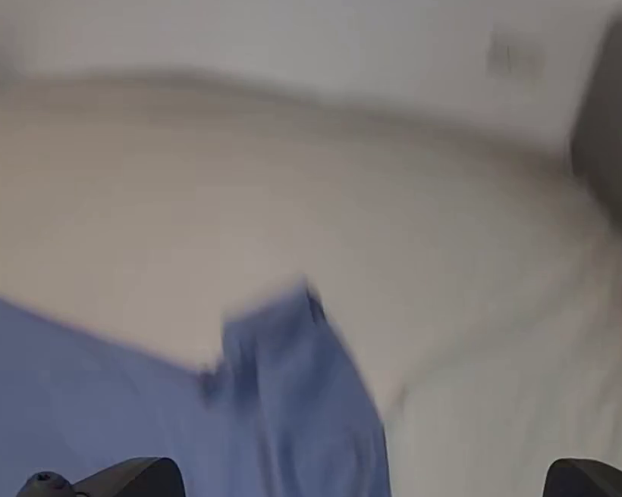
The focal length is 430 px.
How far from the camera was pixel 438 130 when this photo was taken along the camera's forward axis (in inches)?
47.88

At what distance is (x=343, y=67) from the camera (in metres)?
1.234

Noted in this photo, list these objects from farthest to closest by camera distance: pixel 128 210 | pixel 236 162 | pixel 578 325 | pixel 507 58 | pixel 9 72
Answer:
pixel 9 72
pixel 507 58
pixel 236 162
pixel 128 210
pixel 578 325

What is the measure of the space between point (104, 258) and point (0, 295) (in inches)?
6.59

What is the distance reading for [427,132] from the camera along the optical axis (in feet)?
3.863

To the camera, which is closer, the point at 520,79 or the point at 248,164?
the point at 248,164

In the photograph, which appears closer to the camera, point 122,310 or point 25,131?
point 122,310

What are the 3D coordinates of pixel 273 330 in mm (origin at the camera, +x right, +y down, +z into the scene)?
(-47, 99, 515)

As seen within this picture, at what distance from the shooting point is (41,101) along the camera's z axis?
45.15 inches

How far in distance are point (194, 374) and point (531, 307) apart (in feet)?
1.639

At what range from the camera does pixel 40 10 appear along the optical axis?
1.214 m

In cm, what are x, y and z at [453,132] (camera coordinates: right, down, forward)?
(42.2, -35.7, 122.1)

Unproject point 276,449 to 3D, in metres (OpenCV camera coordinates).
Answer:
(-0.038, 0.198, 0.396)

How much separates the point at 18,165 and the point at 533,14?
140.1 centimetres

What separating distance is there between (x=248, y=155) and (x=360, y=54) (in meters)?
0.550

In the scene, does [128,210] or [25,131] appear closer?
[128,210]

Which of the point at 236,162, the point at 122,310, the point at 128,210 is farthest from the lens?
the point at 236,162

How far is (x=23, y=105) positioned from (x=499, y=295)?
1.407m

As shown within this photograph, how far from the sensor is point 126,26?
1.234 m

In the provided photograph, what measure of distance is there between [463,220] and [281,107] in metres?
0.657

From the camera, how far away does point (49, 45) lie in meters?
1.287

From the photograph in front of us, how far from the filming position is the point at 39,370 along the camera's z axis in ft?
1.415

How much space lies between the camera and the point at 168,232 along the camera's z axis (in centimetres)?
66.7
